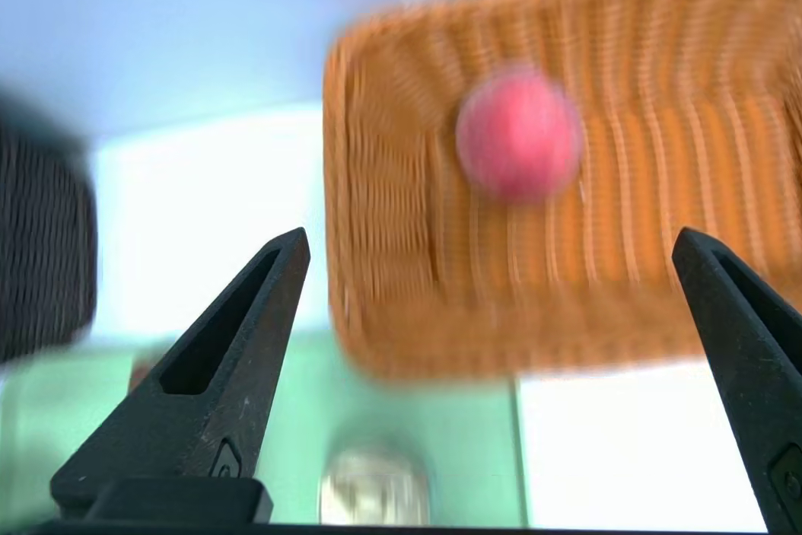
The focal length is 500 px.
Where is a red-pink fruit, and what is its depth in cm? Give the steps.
Location: (520, 136)
Edge pixels: (480, 85), (558, 193)
Size in pixels = √((558 − 480)² + (193 − 85)²) = 133 px
Physical size ≈ 7.2 cm
Distance = focal length × physical size / size in pixels = 500 × 7.2 / 133 = 27.1 cm
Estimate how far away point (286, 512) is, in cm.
32.1
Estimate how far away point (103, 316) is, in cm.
37.1
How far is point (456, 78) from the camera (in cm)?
30.3
